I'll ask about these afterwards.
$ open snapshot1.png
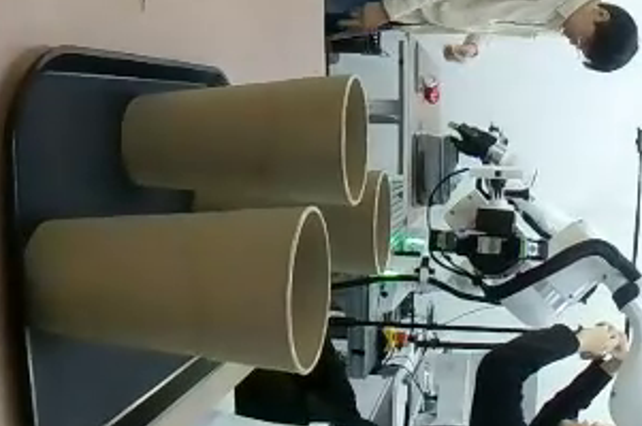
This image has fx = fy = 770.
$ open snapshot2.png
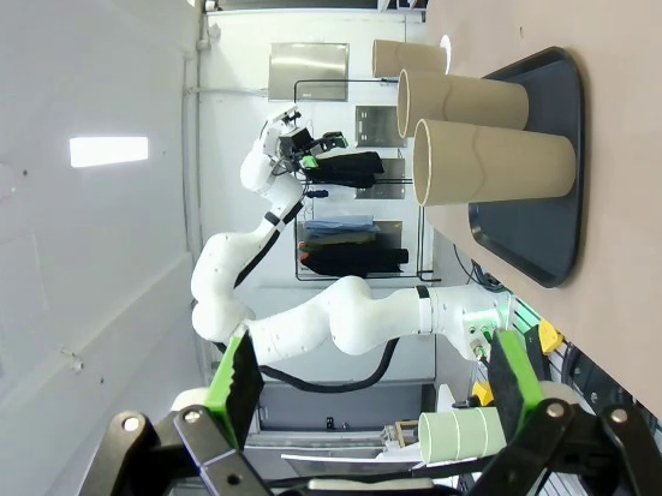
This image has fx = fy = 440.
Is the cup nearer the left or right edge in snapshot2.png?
right
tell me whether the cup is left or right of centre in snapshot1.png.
left
